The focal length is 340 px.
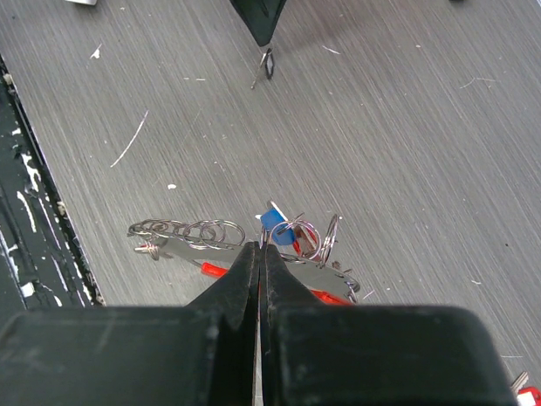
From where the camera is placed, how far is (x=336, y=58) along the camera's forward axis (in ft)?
1.466

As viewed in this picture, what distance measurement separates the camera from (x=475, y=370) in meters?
0.030

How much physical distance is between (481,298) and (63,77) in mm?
561

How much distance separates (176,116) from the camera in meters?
0.405

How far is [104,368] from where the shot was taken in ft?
0.099

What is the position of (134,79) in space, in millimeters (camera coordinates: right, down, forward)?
(-162, -148, 407)

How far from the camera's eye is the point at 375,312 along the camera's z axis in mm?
34

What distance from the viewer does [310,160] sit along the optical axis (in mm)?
415

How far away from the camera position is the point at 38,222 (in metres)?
0.363

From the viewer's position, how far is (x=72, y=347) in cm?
3.1

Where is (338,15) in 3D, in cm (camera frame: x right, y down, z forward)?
(9.2, -25.0, 46.0)

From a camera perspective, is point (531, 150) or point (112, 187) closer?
point (112, 187)

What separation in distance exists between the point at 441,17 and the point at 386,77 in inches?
5.18

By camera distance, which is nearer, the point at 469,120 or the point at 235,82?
the point at 235,82

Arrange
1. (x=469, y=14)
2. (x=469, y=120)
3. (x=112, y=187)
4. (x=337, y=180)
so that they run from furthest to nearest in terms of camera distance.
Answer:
1. (x=469, y=14)
2. (x=469, y=120)
3. (x=337, y=180)
4. (x=112, y=187)

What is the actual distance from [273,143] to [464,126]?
255 millimetres

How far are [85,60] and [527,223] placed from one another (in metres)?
0.582
